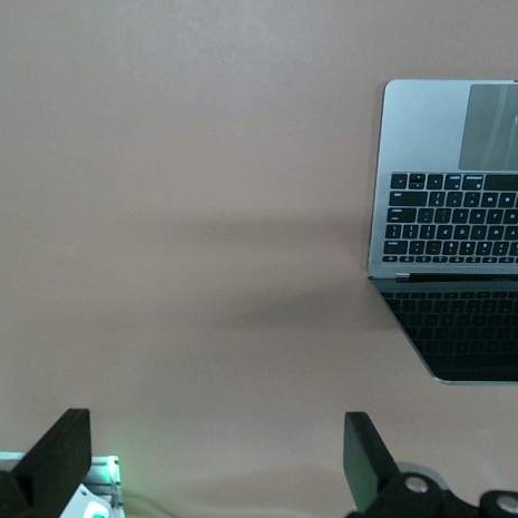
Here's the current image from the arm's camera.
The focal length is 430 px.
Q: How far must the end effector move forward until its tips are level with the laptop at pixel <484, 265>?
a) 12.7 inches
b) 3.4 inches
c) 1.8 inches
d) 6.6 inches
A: a)
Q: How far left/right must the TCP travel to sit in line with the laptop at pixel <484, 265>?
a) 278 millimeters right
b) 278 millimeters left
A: a)
